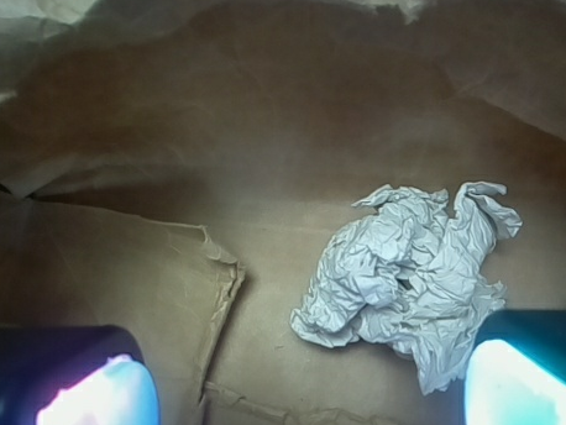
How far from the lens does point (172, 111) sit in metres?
0.133

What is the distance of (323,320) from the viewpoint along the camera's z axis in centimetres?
11.4

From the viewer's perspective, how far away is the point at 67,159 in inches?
5.74

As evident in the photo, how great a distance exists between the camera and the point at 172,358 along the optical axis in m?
0.136

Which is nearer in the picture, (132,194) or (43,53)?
(43,53)

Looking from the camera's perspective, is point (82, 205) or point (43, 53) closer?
point (43, 53)

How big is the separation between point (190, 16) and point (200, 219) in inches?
3.12

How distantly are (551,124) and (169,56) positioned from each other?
10.1cm

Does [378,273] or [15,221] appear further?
[15,221]

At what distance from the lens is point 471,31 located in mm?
88

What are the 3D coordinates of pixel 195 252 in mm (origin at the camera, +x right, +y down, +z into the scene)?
(-31, 14, 144)

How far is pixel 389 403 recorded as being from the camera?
125 millimetres

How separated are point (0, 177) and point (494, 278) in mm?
171

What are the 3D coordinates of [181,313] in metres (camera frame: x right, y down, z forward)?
(-0.035, 0.035, 0.140)

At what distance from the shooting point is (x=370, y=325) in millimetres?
107

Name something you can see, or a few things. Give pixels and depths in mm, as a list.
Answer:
- brown paper bag (286, 93): 127 mm

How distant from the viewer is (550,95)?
0.305 ft

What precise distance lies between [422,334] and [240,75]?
0.088 meters
